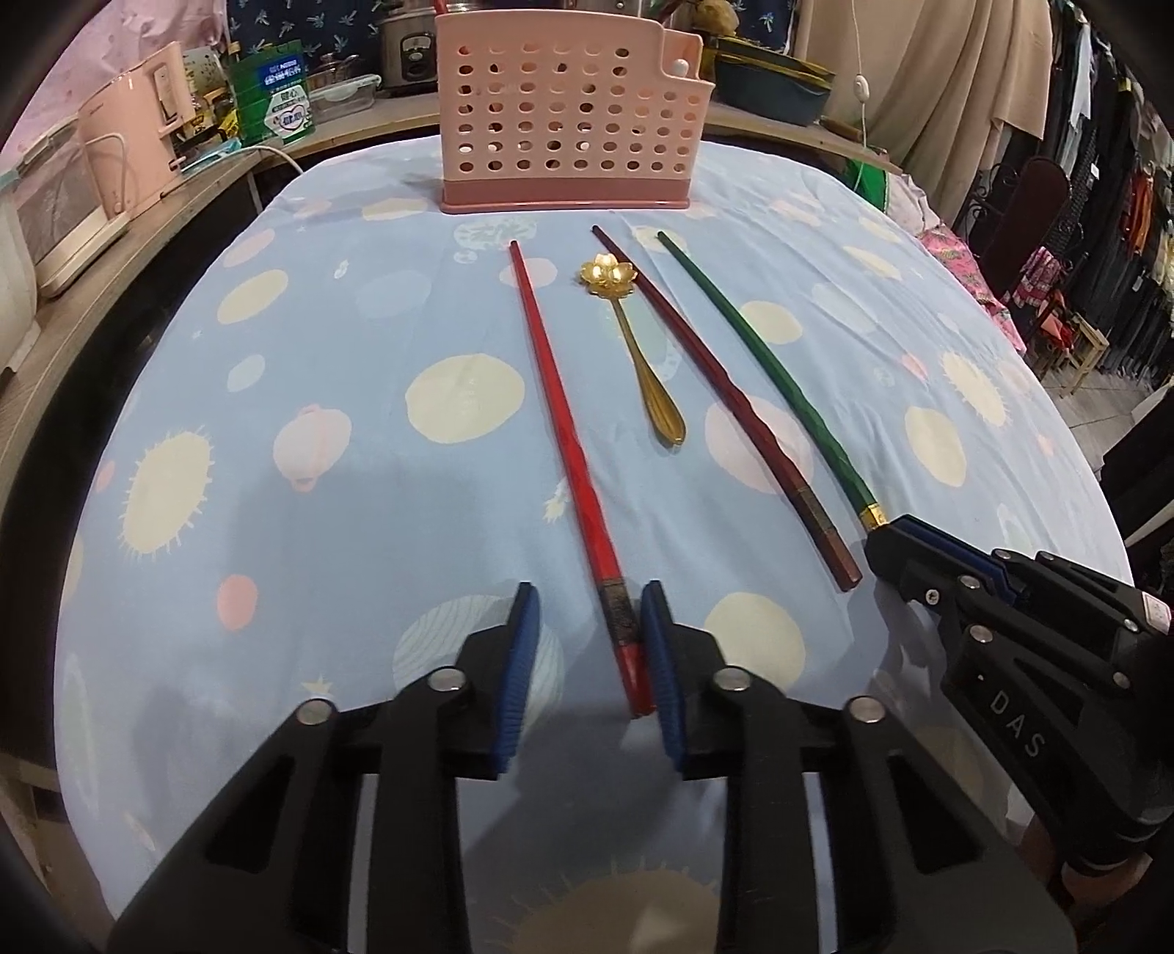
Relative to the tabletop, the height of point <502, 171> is 2.6 centimetres.
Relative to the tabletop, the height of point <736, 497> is 0.0 centimetres.
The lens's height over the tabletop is 12.6 centimetres.
